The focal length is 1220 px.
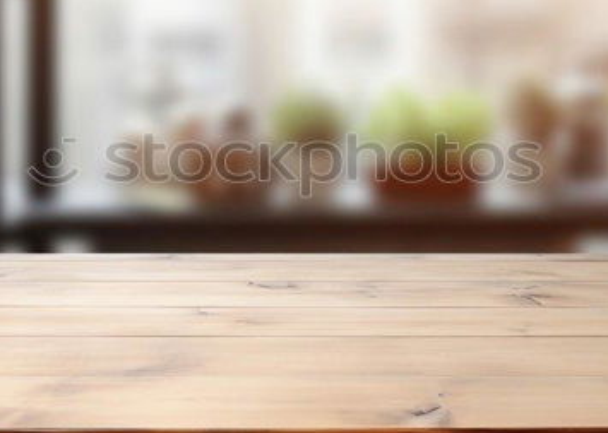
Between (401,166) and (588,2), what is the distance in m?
0.69

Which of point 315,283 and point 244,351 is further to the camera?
point 315,283

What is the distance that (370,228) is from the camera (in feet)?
6.62

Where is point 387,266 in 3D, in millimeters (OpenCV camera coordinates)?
(76, 45, 1120)

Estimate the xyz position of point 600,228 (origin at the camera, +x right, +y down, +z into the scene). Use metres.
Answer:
(0.49, 0.02, 2.05)

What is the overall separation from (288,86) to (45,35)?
0.52m

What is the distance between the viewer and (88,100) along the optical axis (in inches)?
93.3

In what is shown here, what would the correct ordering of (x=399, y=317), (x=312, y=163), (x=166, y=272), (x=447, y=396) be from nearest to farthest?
(x=447, y=396)
(x=399, y=317)
(x=166, y=272)
(x=312, y=163)

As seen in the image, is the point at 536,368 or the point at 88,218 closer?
the point at 536,368

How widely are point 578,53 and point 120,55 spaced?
0.91 metres

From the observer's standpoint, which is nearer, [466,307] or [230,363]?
[230,363]

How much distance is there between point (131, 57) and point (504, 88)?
2.48 feet

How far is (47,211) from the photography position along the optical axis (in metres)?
2.08

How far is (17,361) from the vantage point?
2.44 feet

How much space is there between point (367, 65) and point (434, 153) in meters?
0.35

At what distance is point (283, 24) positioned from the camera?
2557mm

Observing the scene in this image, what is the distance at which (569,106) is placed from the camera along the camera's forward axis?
212 centimetres

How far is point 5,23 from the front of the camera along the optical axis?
206cm

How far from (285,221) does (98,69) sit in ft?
1.98

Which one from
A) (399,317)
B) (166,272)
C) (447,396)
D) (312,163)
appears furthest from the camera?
(312,163)

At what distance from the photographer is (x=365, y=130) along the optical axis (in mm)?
2033

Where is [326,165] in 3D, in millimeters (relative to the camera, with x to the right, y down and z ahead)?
(37, -85, 2028)

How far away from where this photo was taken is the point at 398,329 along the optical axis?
84 cm
